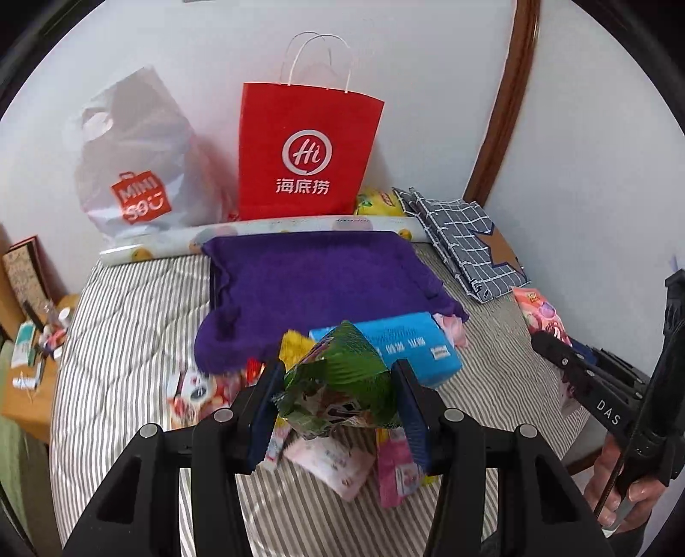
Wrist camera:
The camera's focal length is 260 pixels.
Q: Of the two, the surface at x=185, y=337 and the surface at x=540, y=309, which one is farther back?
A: the surface at x=185, y=337
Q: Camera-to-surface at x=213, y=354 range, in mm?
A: 243 mm
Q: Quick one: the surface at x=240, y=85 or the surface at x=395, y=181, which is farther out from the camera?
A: the surface at x=395, y=181
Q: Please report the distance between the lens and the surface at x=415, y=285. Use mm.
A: 416 mm
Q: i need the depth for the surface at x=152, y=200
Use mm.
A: 310 mm
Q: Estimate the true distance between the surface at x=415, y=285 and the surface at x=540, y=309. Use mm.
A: 254 mm
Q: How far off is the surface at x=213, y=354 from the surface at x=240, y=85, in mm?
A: 463 mm
